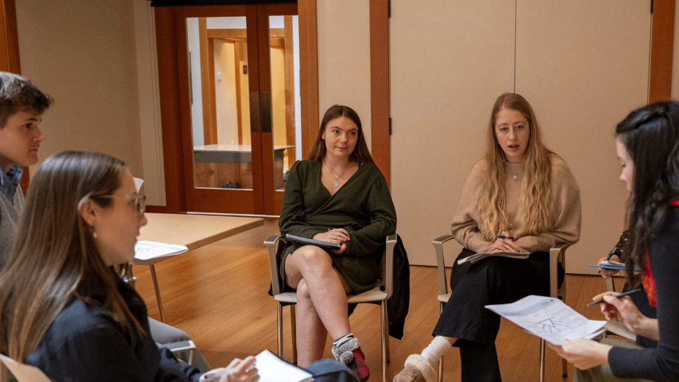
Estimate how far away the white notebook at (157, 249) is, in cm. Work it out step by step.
Opposite edges: (134, 248), (188, 249)
Physical size ~ 21.3 cm
Apparent size = sqrt((188 - 134)**2 + (249 - 248)**2) = 54 px
Focal length ~ 730 px
Distance from the camera = focal length * physical size / apparent size = 730 * 21.3 / 54 = 287.9 cm
